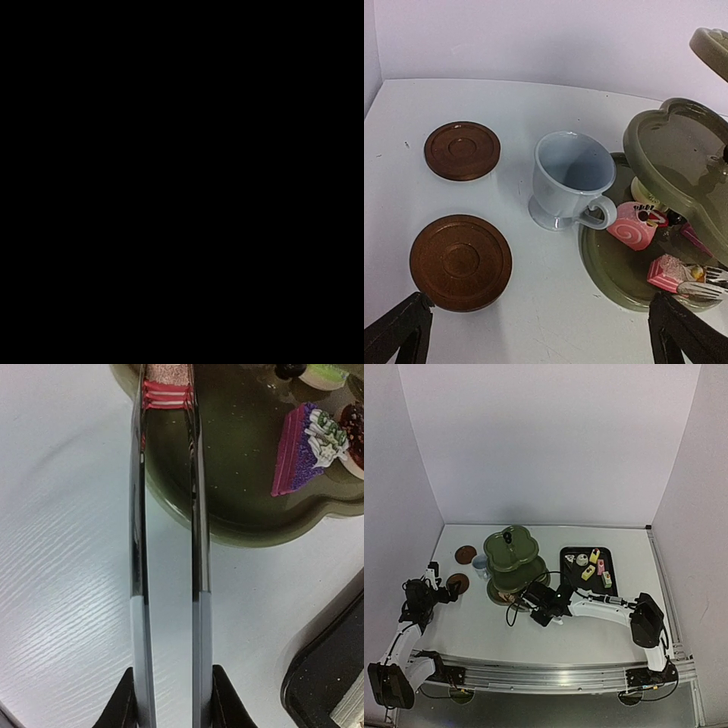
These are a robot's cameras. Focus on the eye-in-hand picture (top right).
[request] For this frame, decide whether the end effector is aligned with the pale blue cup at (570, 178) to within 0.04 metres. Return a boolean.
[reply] False
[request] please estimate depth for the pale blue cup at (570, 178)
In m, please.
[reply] 0.32 metres.
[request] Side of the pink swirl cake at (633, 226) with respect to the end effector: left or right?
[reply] Right.
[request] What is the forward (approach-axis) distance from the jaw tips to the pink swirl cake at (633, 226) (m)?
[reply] 0.17 metres.
